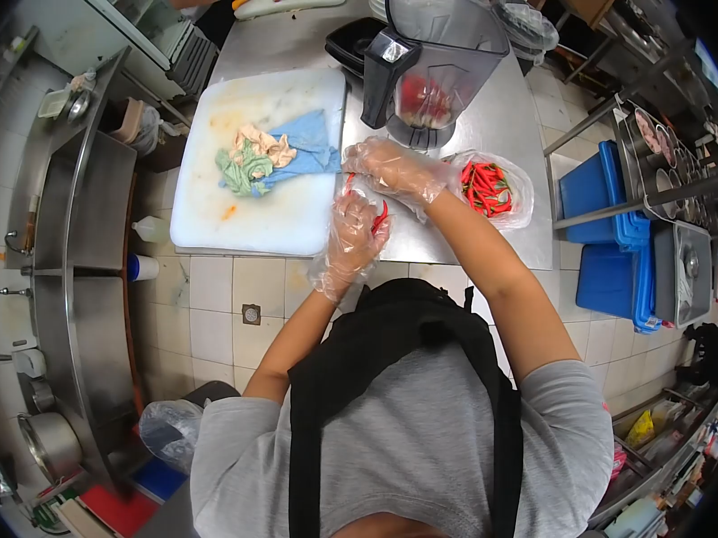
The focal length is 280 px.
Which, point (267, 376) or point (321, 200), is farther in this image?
point (321, 200)

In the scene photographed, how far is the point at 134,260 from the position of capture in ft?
3.911

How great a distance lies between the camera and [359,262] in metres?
0.434

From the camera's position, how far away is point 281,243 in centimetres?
46.2

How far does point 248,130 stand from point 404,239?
1.179 feet

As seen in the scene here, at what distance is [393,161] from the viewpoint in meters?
0.396

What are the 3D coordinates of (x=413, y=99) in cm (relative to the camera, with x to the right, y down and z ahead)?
(9.7, -28.9, 40.2)

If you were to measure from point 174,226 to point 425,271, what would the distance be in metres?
1.149

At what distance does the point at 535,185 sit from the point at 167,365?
6.761 feet

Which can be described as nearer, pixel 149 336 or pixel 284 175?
pixel 284 175

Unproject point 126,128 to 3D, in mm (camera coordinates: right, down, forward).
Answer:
(-1119, -692, 840)

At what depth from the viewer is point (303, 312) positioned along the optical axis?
1.370 ft

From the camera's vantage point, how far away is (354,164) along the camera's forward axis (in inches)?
16.99

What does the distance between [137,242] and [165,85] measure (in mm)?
939

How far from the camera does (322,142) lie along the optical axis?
457 millimetres

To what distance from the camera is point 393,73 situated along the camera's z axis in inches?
9.32

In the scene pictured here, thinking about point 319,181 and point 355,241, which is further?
point 319,181

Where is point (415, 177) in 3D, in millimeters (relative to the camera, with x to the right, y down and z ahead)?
(81, -131, 374)

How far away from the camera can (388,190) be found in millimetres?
416

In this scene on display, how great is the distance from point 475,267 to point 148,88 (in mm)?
1709

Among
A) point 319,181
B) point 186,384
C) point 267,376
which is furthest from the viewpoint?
point 186,384

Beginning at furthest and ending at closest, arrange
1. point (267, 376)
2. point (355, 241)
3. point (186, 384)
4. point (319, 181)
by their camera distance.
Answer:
point (186, 384)
point (319, 181)
point (355, 241)
point (267, 376)

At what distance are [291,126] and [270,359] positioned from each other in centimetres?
41.2
